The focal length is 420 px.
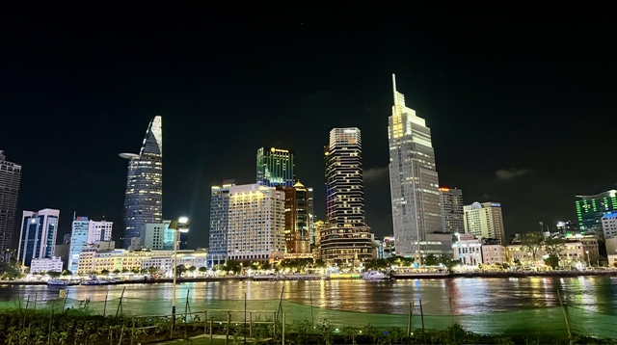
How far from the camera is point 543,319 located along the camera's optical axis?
22.4 meters

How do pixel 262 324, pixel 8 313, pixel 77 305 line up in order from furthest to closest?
1. pixel 77 305
2. pixel 8 313
3. pixel 262 324

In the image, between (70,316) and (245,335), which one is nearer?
(245,335)

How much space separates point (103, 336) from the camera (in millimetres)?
22859

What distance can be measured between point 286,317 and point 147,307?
1326 centimetres

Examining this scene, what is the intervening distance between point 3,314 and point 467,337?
2767 cm

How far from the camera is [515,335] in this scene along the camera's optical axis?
19438mm

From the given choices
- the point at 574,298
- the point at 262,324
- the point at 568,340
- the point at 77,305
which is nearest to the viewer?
the point at 568,340

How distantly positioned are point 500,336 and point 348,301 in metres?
48.0

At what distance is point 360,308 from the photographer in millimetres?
52344

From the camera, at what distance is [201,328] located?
79.3 feet

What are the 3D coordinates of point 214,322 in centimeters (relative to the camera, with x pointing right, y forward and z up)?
(-540, 2422, -861)

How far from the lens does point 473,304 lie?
57.4 metres

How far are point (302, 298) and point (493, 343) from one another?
193ft

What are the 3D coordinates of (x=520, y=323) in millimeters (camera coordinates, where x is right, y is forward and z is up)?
(10891, 21703, -7765)

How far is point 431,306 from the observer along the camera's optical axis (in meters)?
54.4

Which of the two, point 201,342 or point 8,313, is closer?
point 201,342

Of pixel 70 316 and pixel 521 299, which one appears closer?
pixel 70 316

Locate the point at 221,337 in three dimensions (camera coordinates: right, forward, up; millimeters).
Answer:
(-4452, 21516, -8436)

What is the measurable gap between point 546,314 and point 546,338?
549 centimetres

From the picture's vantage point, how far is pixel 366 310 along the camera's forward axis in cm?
4981

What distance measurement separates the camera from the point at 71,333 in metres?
23.6

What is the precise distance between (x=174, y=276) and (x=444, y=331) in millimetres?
15345
